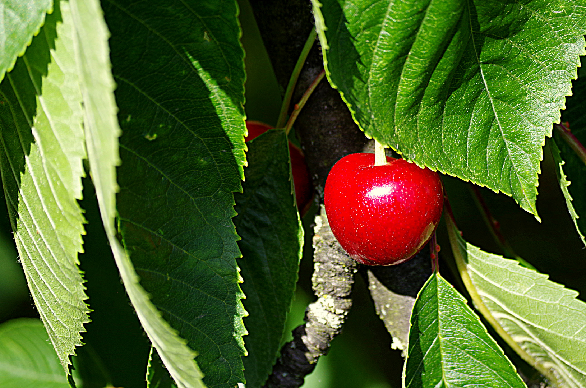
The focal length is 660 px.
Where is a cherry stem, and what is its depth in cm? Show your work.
Pixel: (295, 78)
Endpoints: (277, 127), (313, 28)
Size in the image = sqrt((313 - 277)**2 + (127 - 28)**2) = 105 px
Actual size ~ 2.3 cm
Distance from the camera = focal length * actual size / size in the image = 660 * 2.3 / 105 = 14.5 cm
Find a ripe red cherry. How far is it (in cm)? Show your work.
Pixel: (382, 208)
Endpoints: (324, 193), (438, 222)
Size in the image = sqrt((438 - 324)**2 + (222 - 193)**2) = 118 px
Actual size ~ 2.2 cm
Distance from the camera = focal length * actual size / size in the image = 660 * 2.2 / 118 = 12.3 cm
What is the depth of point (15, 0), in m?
0.102
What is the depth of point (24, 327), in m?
0.190
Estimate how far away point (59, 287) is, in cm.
11.7
